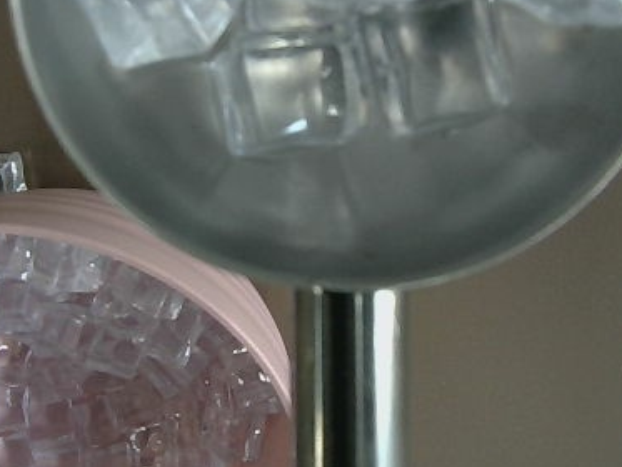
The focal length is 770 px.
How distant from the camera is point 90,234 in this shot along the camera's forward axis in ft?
0.814

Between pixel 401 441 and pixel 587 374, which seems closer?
pixel 401 441

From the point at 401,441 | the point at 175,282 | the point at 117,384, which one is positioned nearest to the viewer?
the point at 401,441

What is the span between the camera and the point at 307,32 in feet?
0.387

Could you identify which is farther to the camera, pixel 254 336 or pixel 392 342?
pixel 254 336

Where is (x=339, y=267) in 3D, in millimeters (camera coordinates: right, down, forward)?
(4, 5, 109)

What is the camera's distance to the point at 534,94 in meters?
0.118

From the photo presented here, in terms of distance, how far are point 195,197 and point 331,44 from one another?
3.1 centimetres

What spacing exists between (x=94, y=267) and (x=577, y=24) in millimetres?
191

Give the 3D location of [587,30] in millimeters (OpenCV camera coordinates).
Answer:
(41, -30, 115)

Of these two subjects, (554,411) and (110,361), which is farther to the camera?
(554,411)

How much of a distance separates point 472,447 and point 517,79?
0.317 m

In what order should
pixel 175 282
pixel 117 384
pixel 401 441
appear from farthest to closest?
pixel 117 384
pixel 175 282
pixel 401 441

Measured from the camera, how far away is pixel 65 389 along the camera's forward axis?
365 millimetres

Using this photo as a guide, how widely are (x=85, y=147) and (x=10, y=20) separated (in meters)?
0.227

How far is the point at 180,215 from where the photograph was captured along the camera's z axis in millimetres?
115

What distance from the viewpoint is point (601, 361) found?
1.209 ft

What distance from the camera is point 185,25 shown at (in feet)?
0.384

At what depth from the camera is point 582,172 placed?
0.374 ft

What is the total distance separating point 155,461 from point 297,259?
11.09 inches

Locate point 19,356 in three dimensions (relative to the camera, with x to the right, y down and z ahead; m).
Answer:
(-0.137, 0.058, 0.359)

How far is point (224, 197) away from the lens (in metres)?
0.117

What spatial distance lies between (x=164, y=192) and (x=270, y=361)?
16.5 cm
